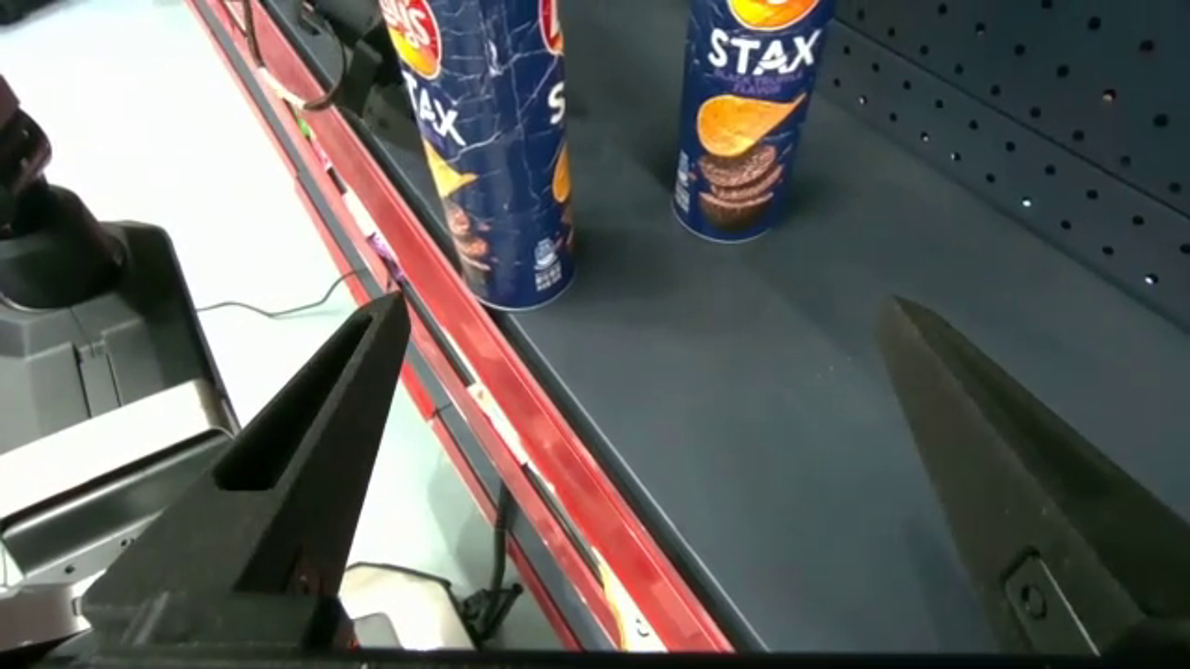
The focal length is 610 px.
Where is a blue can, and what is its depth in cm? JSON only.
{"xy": [753, 38], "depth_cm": 24.9}
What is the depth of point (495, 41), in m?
0.202
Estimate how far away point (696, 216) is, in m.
0.343
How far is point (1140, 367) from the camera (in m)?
0.300
